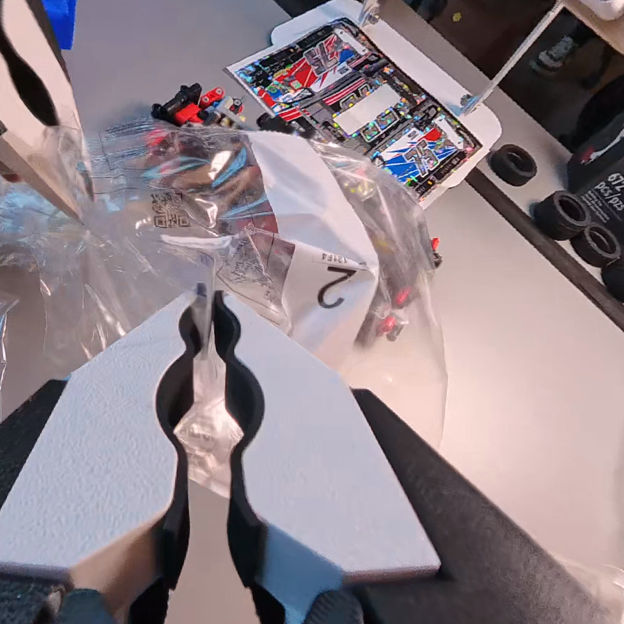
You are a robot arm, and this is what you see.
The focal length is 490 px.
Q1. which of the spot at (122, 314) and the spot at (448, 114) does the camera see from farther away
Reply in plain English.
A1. The spot at (448, 114) is the farther one.

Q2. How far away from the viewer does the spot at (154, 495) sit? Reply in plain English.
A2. Depth: 6.8 centimetres.

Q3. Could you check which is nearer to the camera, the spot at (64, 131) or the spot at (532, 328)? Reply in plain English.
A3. Closer: the spot at (64, 131)

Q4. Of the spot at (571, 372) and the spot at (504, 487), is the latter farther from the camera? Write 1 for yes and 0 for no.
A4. 0

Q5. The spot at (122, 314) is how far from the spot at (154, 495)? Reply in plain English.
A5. Around 17.4 centimetres, point to point.

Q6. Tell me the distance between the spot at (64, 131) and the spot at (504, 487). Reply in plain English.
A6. They're about 34.1 centimetres apart.

